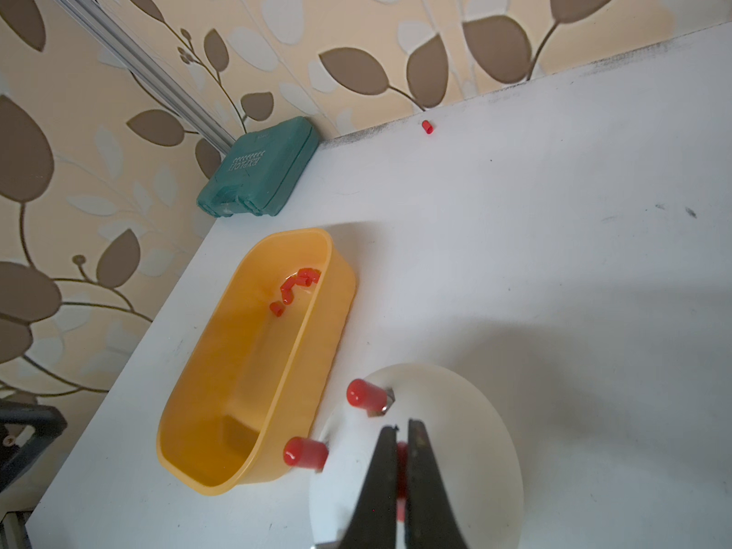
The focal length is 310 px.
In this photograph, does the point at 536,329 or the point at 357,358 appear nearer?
the point at 536,329

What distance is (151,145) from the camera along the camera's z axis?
686mm

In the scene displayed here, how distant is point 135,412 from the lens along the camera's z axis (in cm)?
52.4

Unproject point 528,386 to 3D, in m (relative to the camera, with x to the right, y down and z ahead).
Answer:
(0.122, 0.078, 0.220)

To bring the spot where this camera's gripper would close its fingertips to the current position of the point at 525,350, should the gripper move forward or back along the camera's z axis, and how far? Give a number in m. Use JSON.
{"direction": "forward", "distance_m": 0.137}

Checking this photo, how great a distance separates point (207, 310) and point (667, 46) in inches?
27.46

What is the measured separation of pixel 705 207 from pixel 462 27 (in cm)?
33.0

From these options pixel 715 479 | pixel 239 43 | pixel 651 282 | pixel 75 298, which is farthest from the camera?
pixel 75 298

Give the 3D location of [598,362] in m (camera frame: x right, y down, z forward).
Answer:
(0.164, 0.058, 0.201)

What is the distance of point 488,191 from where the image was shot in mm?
329

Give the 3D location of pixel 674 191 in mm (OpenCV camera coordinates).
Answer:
(248, -62, 221)

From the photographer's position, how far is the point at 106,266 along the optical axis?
2.111 ft

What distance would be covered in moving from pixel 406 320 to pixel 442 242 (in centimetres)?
9.1

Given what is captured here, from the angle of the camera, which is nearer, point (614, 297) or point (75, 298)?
point (614, 297)

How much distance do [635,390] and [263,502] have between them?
1.072 ft

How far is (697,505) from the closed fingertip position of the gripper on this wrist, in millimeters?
187

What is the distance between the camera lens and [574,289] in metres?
0.23

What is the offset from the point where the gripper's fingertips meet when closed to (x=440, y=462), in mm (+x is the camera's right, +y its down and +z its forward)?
(19, 21, 25)

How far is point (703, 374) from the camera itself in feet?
0.55

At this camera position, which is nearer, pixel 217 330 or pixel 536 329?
pixel 536 329

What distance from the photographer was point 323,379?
32.1 centimetres

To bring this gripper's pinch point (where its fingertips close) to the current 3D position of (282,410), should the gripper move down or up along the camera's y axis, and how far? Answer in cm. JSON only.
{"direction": "down", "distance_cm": 6.0}

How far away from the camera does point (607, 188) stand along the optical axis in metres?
0.25

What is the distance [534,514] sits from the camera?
186mm

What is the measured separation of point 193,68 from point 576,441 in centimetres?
79.7

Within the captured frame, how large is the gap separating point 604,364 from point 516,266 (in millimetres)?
100

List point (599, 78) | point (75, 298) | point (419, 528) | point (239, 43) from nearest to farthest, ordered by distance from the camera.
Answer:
1. point (419, 528)
2. point (599, 78)
3. point (239, 43)
4. point (75, 298)
